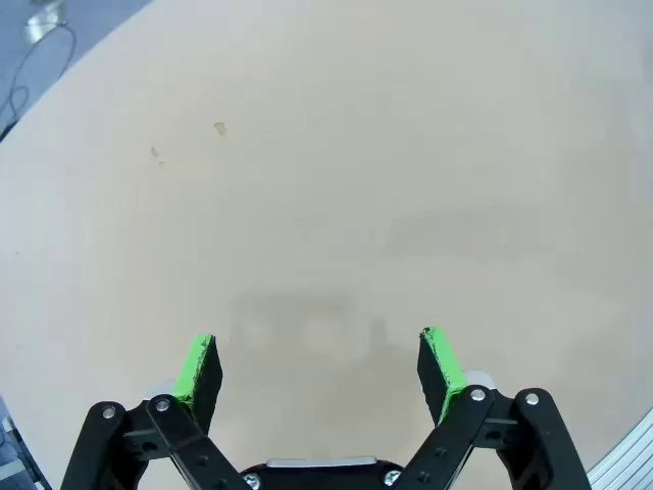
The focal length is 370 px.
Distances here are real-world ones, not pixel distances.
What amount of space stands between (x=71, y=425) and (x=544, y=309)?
406mm

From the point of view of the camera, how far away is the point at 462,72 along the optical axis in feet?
0.816

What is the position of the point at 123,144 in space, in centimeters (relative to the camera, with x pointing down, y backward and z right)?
(-8.9, -27.1, -17.0)

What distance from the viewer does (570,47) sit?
0.241m

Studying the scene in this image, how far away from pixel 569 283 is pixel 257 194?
237 millimetres

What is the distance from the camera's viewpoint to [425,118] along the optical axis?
0.249m

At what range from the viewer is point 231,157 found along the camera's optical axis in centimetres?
26.0

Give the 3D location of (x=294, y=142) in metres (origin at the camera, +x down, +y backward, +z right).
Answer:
(-0.077, -0.256, -0.023)

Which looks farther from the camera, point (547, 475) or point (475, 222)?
point (475, 222)

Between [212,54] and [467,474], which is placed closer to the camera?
[467,474]

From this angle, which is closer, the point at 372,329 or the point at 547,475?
the point at 547,475

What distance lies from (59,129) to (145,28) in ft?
0.424

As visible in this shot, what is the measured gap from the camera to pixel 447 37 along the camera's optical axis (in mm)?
252

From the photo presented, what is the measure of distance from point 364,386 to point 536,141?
0.219 meters

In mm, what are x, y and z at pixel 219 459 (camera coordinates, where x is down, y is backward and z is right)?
(49, -75, -25)

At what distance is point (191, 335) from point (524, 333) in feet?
0.783

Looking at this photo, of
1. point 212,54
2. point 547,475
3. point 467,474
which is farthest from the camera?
point 212,54

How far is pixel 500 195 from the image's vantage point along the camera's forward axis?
0.786 feet

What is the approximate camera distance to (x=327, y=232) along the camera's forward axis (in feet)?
0.816

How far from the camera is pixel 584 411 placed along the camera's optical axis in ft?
0.723

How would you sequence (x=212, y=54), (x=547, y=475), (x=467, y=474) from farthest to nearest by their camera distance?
(x=212, y=54), (x=467, y=474), (x=547, y=475)

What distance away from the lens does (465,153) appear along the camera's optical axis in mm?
244

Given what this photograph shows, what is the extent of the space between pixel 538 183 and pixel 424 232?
9.6 centimetres
